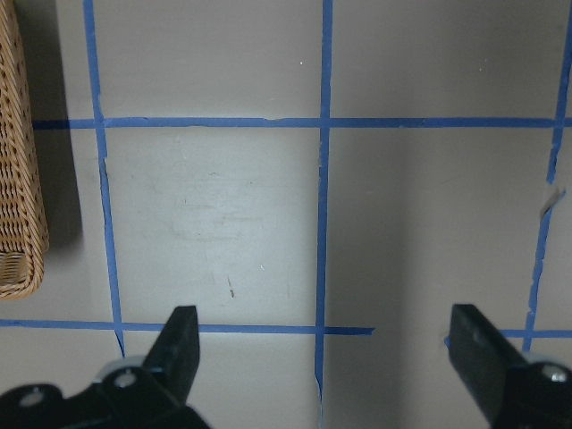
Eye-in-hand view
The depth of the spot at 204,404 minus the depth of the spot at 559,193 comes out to seven centimetres.
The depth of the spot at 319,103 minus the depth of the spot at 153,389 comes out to thirty-four centimetres.
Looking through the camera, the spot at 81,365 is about fifty-one centimetres away.
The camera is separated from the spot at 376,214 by forty-five centimetres.
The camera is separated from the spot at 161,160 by forty-five centimetres.
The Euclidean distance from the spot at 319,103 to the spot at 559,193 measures twenty-seven centimetres.
